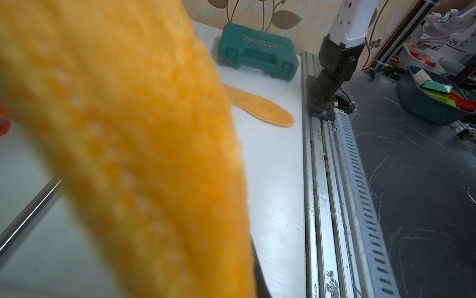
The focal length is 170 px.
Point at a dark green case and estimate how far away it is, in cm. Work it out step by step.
Location: (255, 49)
Endpoints: (219, 42), (298, 61)
Size in pixels = √((298 − 219)² + (61 − 42)²) = 81 px
True size ≈ 23.6 cm
Depth = focal length × true size ÷ size in pixels = 170 × 23.6 ÷ 81 = 49.5 cm
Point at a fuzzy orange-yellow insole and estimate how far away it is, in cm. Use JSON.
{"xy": [261, 108], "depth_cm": 40.6}
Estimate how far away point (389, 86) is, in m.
0.64
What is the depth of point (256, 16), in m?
0.66
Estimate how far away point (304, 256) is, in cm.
23.7
